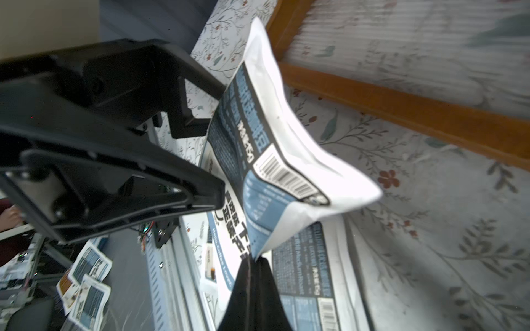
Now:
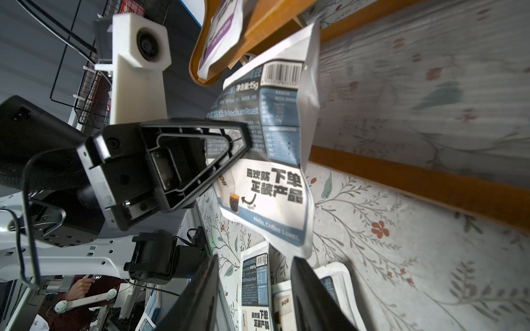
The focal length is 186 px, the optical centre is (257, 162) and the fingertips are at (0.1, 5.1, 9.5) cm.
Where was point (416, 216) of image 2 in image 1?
[437, 168]
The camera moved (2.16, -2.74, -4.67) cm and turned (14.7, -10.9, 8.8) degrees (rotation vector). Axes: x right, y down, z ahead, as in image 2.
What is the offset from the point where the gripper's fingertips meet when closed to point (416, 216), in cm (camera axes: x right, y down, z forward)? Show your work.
In image 1: (437, 168)
Lens distortion: small
Without the rotation = (437, 168) rotated by (-14.7, 10.9, -8.8) degrees = (531, 186)
Shift in x = 531 − 416 = 115 px
Pixels from centre = 531 − 257 = 274 px
Depth = (focal length × move right − pixels from centre × move ahead) ÷ shift = (186 × 2.16 − 274 × (-4.67)) ÷ 115 = (401.76 − (-1279.58)) ÷ 115 = 1681.34 ÷ 115 = 14.6 cm
Right of the camera ≈ 12.5 cm
Down from the camera ≈ 3.9 cm
From the fingertips = (right, down, depth) − fingertips = (12.5, 3.9, 14.6) − (0.1, 5.1, 9.5) = (12.4, -1.2, 5.1) cm
Is that point where the fingertips would close? no
